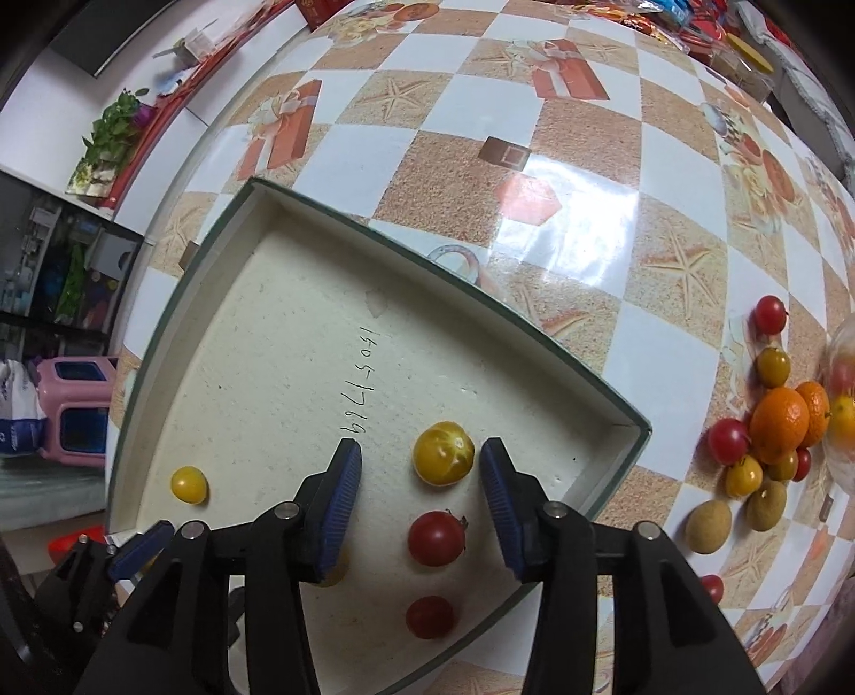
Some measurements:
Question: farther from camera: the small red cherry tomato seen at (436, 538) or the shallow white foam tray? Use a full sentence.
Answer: The shallow white foam tray is the more distant one.

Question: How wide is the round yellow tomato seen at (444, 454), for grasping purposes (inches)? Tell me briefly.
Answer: Roughly 0.9 inches.

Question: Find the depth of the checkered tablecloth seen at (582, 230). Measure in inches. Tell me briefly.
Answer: 5.2 inches.

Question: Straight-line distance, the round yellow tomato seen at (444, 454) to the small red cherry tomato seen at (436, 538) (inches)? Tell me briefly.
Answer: 1.3 inches

